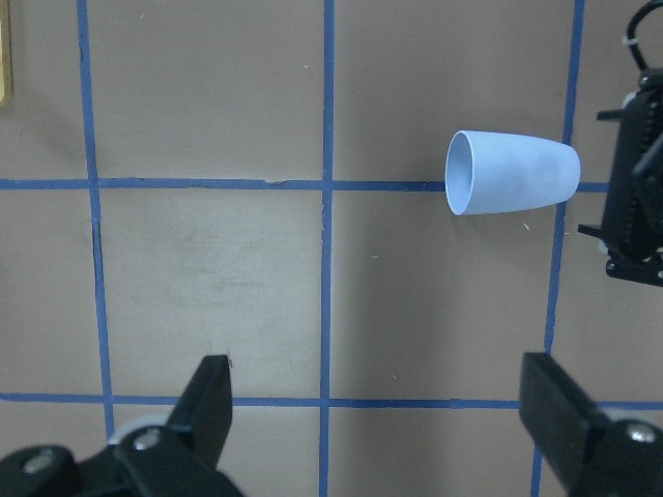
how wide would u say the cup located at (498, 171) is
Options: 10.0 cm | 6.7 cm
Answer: 6.7 cm
